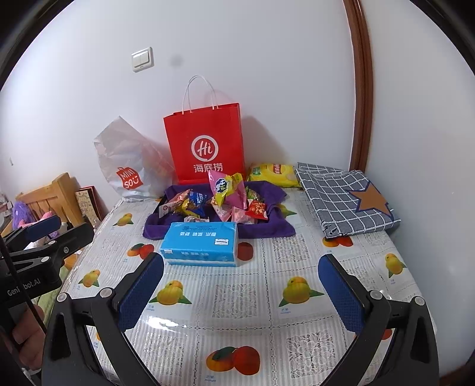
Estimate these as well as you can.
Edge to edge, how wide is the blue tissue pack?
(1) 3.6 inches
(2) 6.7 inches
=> 1
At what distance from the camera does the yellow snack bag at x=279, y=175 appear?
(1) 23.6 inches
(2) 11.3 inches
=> 1
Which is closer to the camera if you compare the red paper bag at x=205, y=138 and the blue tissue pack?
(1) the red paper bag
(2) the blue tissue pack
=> 2
